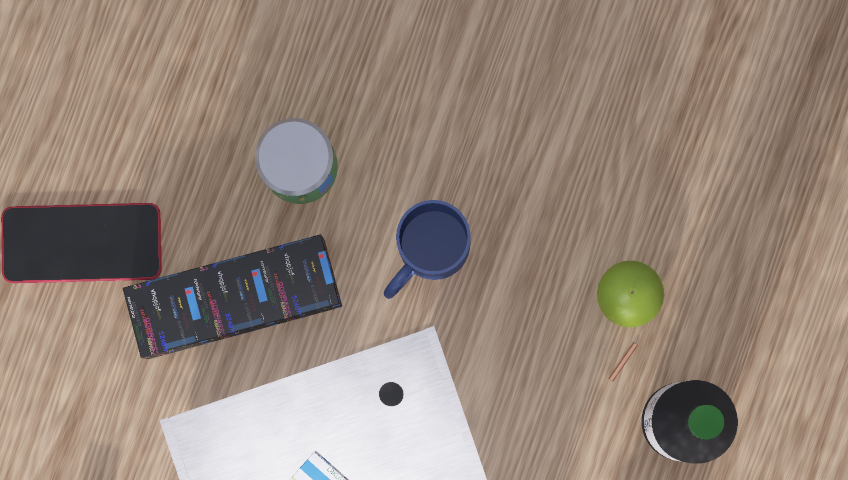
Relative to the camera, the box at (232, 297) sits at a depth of 2.70m.
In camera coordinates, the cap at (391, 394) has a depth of 2.49m.
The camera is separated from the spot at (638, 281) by 2.71m.
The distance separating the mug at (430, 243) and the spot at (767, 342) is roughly 0.34m.
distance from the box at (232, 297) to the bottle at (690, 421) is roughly 0.49m
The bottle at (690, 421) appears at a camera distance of 2.46m.
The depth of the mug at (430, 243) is 2.77m.
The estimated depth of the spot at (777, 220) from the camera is 2.77m.
